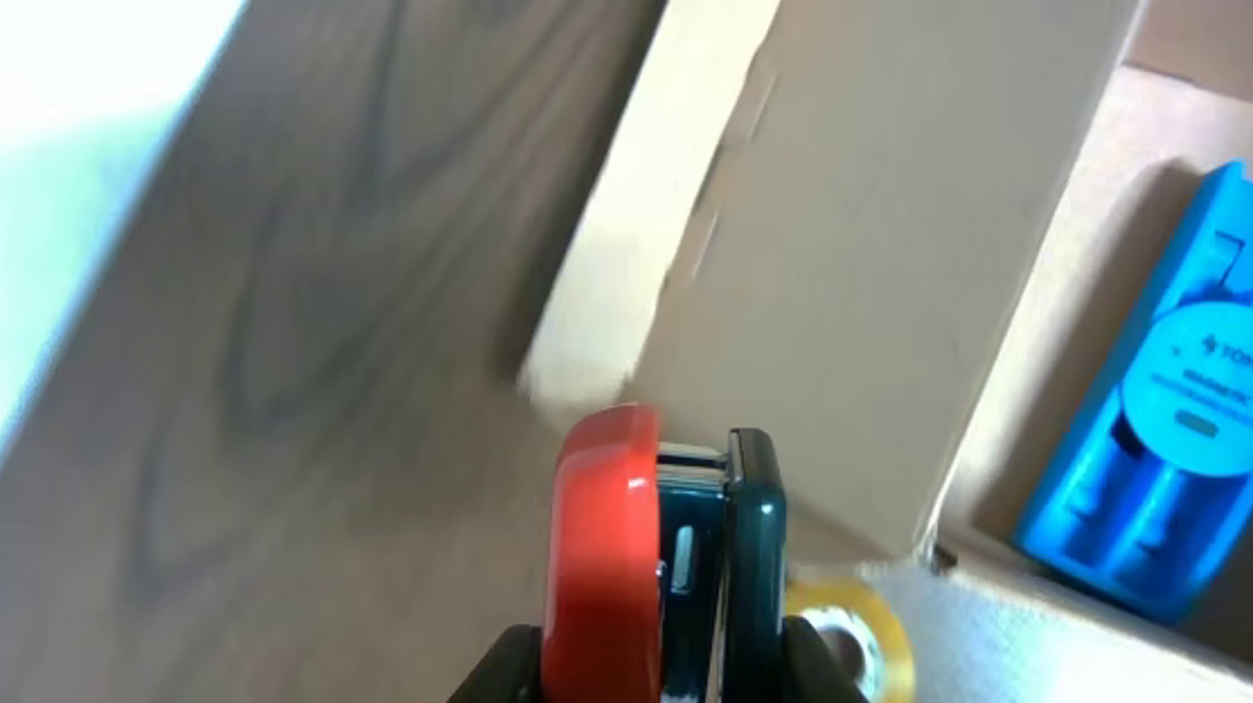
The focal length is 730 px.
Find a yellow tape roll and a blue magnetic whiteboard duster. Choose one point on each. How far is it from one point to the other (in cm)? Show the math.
Yellow tape roll: pixel (846, 609), depth: about 24.9 cm
Blue magnetic whiteboard duster: pixel (1247, 312), depth: about 22.3 cm
Difference across the image: about 15.3 cm
Depth difference = 24.9 - 22.3 = 2.6 cm
Distance = sqrt(difference across the image^2 + depth difference^2) = sqrt(15.3^2 + 2.6^2) = 15.5 cm
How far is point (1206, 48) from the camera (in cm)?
23.8
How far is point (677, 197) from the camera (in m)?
0.269
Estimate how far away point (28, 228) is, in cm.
30.6
